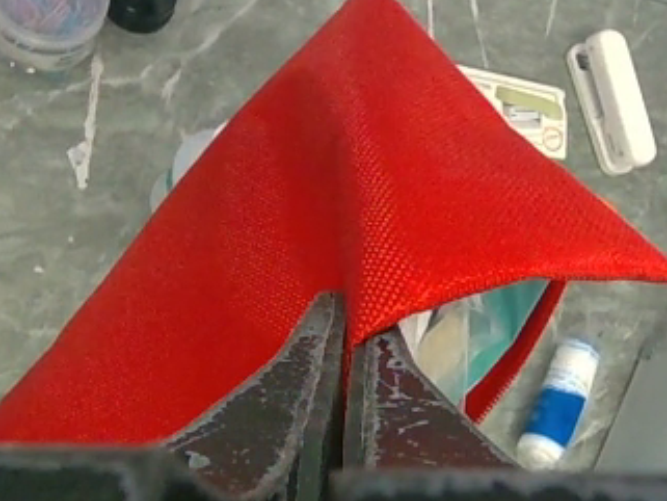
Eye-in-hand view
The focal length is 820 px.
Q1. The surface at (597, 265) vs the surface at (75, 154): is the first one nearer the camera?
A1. Yes

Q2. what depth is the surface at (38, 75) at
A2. 46.0 cm

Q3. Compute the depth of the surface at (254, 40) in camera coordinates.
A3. 51.6 cm

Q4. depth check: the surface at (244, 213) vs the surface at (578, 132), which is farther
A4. The surface at (578, 132)

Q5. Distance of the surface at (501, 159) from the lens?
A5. 16.6 cm

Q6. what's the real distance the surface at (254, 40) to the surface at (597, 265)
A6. 40.4 cm

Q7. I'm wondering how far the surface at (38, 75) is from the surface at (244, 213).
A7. 31.4 cm

